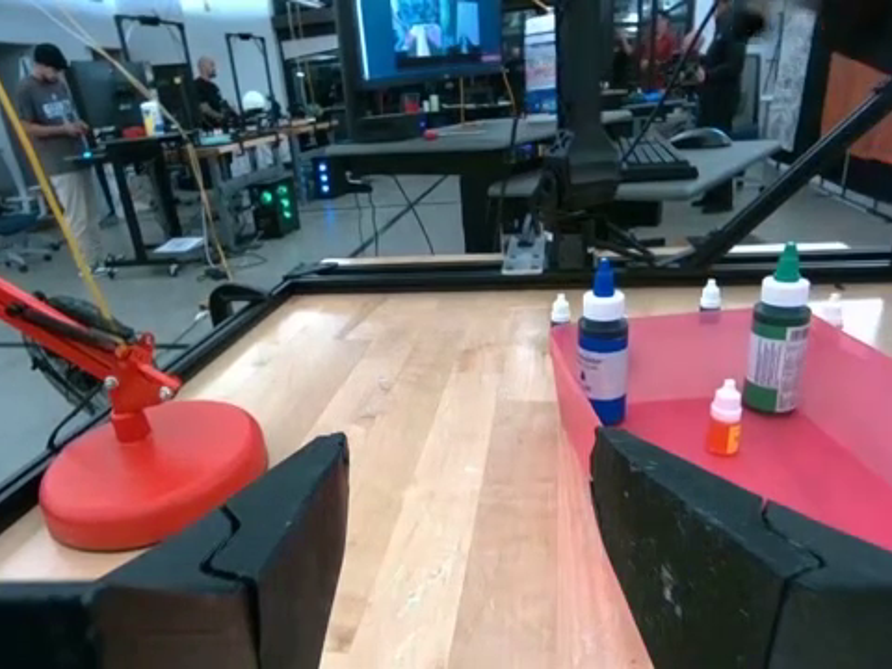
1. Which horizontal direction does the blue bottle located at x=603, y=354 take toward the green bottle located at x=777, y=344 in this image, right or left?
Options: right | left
right
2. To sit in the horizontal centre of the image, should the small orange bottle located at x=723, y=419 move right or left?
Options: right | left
left
